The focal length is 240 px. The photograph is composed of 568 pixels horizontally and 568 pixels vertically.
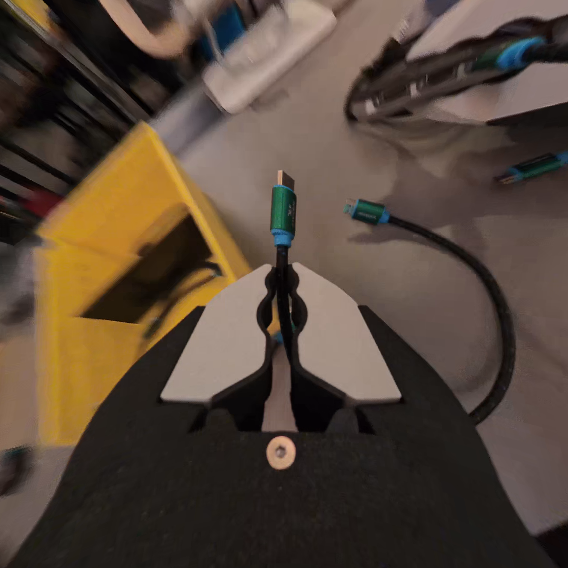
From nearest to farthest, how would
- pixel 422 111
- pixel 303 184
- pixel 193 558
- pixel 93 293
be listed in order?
pixel 193 558, pixel 422 111, pixel 303 184, pixel 93 293

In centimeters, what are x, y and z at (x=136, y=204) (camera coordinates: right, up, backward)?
(-21.7, 11.7, -35.6)

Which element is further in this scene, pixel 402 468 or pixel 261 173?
pixel 261 173

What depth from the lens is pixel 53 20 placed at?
134.4cm

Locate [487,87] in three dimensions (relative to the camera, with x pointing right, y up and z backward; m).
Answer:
(0.131, 0.127, -0.155)

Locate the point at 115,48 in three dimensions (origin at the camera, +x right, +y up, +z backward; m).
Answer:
(-0.855, 1.201, -1.234)

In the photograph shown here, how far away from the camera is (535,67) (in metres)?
0.143

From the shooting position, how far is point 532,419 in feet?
0.520

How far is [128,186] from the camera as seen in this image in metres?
0.335

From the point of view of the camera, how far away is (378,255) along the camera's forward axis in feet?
0.776

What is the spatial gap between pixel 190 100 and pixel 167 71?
5.618 feet

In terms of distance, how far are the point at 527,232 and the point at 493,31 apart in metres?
0.139

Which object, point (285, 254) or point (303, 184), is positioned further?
point (303, 184)

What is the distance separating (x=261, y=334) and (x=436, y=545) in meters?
0.059

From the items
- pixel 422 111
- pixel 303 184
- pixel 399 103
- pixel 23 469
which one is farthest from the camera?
pixel 23 469

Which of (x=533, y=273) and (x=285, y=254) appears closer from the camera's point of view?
(x=285, y=254)

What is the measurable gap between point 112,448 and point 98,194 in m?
0.381

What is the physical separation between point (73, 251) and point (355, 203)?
1.288 ft

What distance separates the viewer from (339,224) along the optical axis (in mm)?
265

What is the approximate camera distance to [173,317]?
319mm

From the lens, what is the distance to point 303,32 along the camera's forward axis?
0.399 meters

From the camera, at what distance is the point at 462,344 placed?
0.615ft

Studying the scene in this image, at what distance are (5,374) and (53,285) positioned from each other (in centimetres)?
36.7
